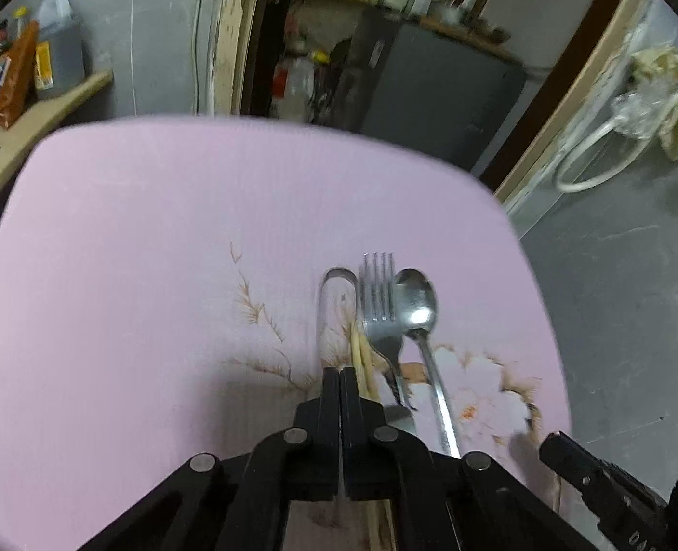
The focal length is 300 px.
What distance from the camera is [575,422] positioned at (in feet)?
1.545

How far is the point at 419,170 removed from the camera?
27.4 centimetres

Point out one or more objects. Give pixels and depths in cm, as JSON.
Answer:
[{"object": "cloth", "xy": [149, 255], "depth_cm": 16.3}]

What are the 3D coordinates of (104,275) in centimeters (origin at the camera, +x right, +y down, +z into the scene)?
(-14.9, -0.4, 14.5)

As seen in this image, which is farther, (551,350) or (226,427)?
(551,350)

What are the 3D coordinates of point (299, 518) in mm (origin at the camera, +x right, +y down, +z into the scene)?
(-20, 121, 110)

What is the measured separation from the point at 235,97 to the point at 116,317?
0.514 metres

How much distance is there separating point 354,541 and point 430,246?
213mm

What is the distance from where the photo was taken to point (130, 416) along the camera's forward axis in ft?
0.373

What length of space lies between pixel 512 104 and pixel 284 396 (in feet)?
3.732

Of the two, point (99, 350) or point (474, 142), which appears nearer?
point (99, 350)

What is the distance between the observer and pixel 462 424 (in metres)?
0.160

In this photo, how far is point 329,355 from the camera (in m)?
0.167

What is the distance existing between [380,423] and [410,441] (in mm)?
14

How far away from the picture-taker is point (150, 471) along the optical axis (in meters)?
0.102

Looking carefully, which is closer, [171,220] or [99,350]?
[99,350]

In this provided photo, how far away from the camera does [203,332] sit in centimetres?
15.3

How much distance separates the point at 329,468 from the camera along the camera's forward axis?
0.063 metres
